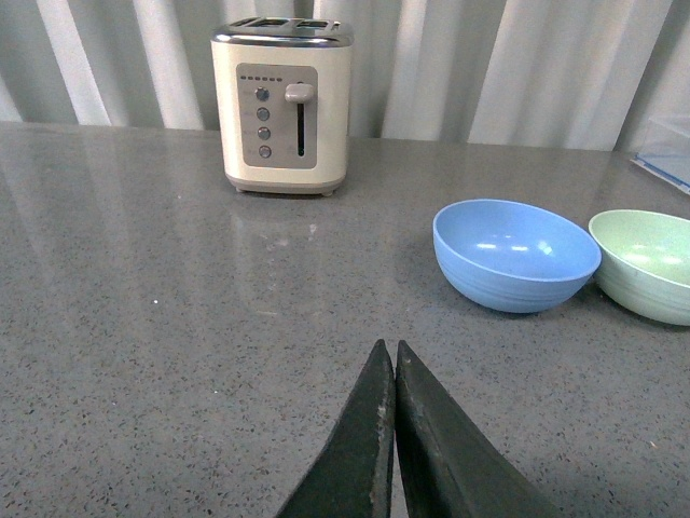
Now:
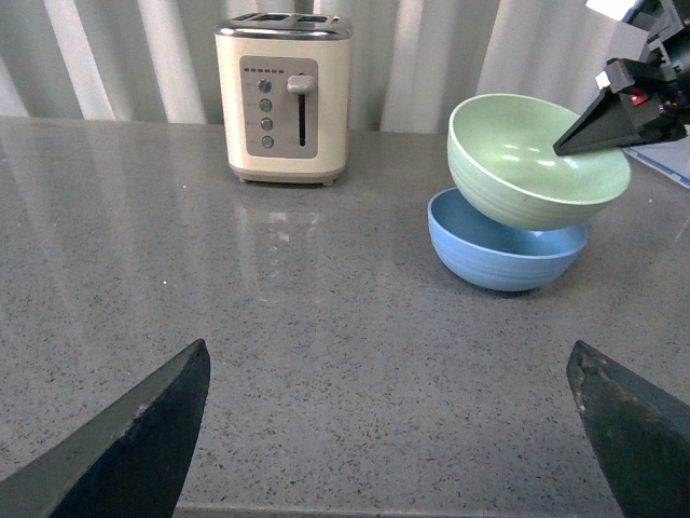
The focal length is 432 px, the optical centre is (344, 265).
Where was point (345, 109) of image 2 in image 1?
[345, 118]
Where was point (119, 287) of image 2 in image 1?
[107, 307]
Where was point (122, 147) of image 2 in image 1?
[116, 154]
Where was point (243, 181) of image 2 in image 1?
[239, 192]
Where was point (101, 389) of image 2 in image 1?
[84, 421]
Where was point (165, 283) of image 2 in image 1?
[156, 302]
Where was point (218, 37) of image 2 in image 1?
[214, 43]
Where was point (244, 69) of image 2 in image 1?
[240, 77]
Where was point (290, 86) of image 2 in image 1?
[288, 95]
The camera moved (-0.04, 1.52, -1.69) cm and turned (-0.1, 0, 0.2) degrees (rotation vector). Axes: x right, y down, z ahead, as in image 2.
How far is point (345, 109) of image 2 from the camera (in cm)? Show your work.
Match in image 1: (345, 118)
Lens distortion: small
Corrected for the turn = (345, 118) rotated by (0.1, 0, -0.2) degrees = (344, 117)
Disparity in y = 117 - 109 = 8 px, too small to triangulate
Depth ≈ 50.5 cm
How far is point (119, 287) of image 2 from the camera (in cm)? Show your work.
Match in image 1: (107, 307)
Lens distortion: small
Corrected for the turn = (107, 307) rotated by (0.1, 0, -0.2) degrees = (107, 307)
Disparity in y = 307 - 287 = 20 px
Pixels from centre = 307 - 265 = 42 px
Depth = (focal length * move down - pixels from centre * move ahead) / disparity = (432 * 1.52 - 42 * (-1.69)) / 20 = (656.64 - (-70.98)) / 20 = 727.62 / 20 = 36.4 cm
